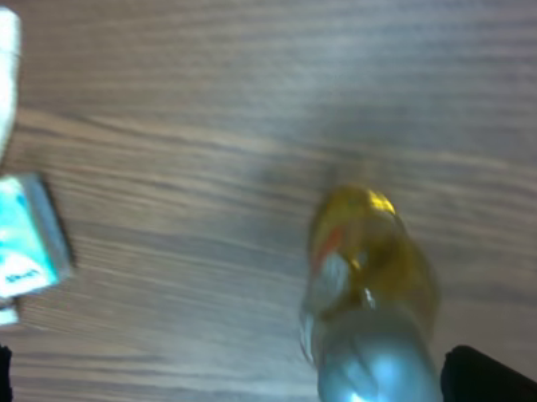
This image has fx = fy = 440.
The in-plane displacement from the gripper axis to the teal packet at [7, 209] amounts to 15.0 cm to the left and 4.7 cm down.
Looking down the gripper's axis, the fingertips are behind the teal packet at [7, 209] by 18.2 cm.
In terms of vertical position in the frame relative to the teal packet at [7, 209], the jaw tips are further down.
